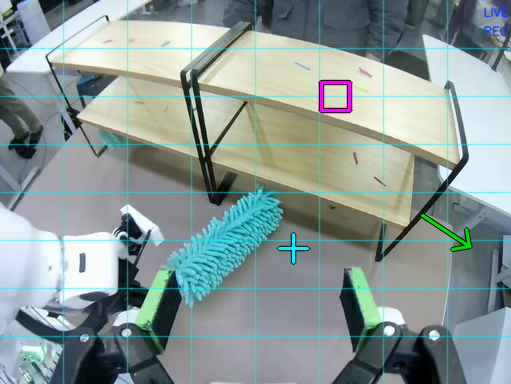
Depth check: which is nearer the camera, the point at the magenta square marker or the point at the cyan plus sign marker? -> The point at the magenta square marker is nearer.
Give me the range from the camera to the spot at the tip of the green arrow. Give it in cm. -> 138.2 cm.
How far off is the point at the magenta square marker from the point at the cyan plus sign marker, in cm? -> approx 35.1 cm
